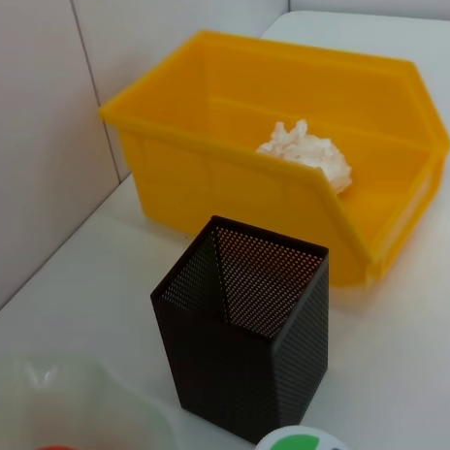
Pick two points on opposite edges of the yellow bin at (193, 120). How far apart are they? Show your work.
Actual span ≈ 24.4 cm
Edges: (129, 87), (434, 195)
Span in pixels = √((434 − 129)² + (195 − 87)²) = 324 px
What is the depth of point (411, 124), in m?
0.44
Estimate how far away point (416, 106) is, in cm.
42.8
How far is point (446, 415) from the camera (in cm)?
34.9
